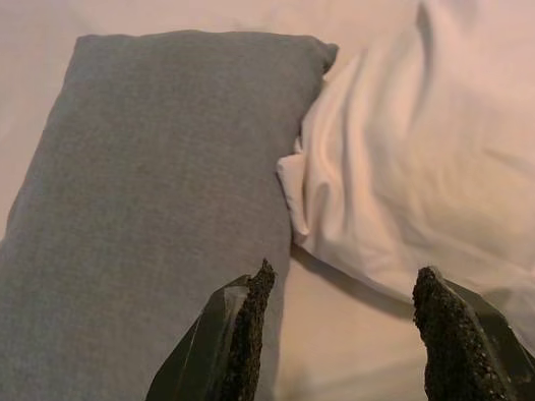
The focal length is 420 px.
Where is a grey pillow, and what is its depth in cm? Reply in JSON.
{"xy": [141, 204], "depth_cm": 26.4}
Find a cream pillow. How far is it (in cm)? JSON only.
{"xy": [466, 173], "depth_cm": 25.8}
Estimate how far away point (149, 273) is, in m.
0.245
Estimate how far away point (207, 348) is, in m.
0.078
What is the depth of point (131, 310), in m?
0.239
